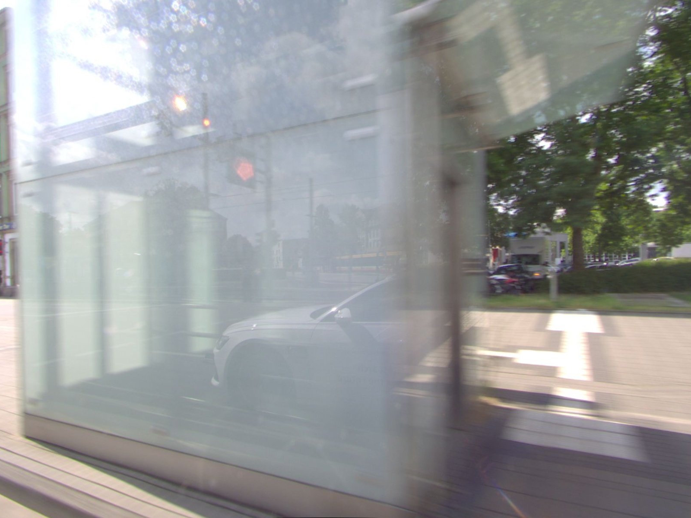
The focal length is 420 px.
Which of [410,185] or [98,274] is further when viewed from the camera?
[98,274]

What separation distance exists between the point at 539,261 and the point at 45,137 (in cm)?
2900

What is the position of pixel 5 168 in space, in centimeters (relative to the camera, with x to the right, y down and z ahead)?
(-2222, -570, 2667)

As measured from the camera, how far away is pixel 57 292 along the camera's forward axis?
127 inches

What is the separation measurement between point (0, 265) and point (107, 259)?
1276 inches

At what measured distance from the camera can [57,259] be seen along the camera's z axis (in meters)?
3.25

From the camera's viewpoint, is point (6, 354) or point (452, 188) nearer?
point (452, 188)

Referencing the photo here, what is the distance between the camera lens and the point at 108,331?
116 inches

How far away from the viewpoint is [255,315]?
7.89 ft

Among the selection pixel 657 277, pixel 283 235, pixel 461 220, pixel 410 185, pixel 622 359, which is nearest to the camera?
pixel 410 185

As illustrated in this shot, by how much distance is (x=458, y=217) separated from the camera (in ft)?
12.6

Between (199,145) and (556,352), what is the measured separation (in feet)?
21.2

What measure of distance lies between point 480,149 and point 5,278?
33.6 metres

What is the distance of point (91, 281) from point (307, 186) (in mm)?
1909

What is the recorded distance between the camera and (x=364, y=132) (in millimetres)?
2119

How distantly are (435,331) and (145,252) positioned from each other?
23.7 ft

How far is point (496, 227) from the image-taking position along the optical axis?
68.7 m

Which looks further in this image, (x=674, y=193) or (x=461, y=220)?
(x=674, y=193)

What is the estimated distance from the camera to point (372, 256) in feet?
7.07

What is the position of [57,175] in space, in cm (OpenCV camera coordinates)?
(-223, -62, 318)

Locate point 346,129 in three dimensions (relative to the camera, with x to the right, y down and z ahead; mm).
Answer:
(1, -645, 2219)

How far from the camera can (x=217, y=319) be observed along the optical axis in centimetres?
253

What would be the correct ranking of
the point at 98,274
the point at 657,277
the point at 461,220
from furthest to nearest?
the point at 657,277 > the point at 461,220 > the point at 98,274
